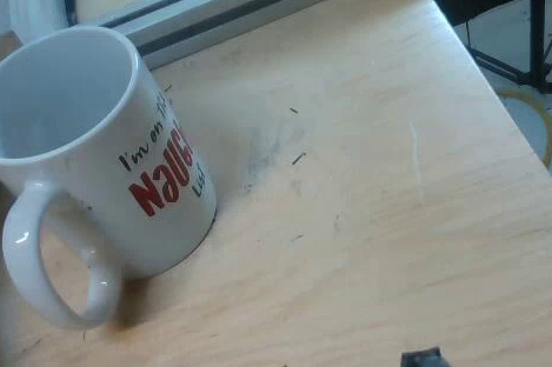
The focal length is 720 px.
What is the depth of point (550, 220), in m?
0.327
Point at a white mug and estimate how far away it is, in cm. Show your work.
Pixel: (71, 121)
Opposite edges: (11, 55), (139, 276)
Size in the image = sqrt((139 - 11)**2 + (276 - 55)**2) = 255 px
Real size ~ 11.8 cm
Depth = focal length * real size / size in the image = 720 * 11.8 / 255 = 33.3 cm
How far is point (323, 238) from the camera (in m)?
0.353
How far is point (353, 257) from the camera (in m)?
0.342
